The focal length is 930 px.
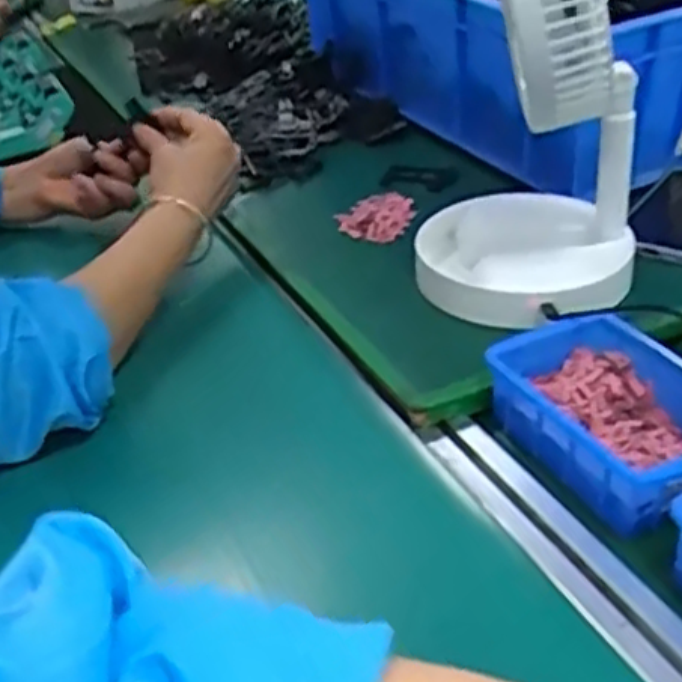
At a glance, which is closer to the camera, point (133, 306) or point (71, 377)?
point (71, 377)

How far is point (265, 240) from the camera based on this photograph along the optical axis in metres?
0.790

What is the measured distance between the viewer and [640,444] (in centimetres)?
57.1

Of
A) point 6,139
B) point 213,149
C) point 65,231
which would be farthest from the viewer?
point 6,139

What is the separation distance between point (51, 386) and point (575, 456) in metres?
0.321

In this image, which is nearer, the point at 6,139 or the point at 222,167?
the point at 222,167

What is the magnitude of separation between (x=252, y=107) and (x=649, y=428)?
1.774 ft

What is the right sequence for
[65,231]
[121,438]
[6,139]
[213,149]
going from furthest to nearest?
[6,139] > [65,231] > [213,149] > [121,438]

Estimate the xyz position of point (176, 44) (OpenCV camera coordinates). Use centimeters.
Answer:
(-19.9, -35.8, 112.5)

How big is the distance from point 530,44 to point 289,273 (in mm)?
283

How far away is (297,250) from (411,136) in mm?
197

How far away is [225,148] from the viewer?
73.1 cm

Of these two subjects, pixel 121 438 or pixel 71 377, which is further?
pixel 121 438

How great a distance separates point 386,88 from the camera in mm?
950

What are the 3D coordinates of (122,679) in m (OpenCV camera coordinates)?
(-0.049, 0.077, 0.207)

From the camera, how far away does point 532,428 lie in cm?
57.7

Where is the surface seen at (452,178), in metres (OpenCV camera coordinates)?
(0.097, -0.142, 0.834)

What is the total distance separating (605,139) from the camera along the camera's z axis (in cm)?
64.7

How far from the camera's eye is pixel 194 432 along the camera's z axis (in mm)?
732

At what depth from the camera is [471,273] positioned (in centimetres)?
70.1

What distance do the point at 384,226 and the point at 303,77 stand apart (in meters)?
0.291

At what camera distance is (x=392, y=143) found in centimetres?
89.9

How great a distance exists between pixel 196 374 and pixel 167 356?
0.035 m
